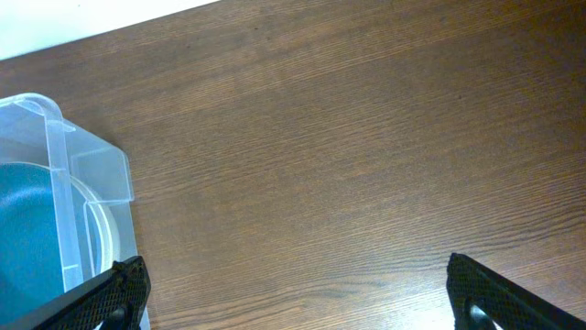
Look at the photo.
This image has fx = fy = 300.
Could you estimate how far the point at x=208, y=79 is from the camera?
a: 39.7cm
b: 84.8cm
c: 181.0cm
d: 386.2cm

a: 39.7cm

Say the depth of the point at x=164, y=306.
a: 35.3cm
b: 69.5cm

a: 35.3cm

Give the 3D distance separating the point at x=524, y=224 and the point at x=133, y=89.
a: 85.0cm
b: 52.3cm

b: 52.3cm

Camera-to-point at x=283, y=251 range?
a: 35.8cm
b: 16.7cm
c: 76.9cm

a: 35.8cm

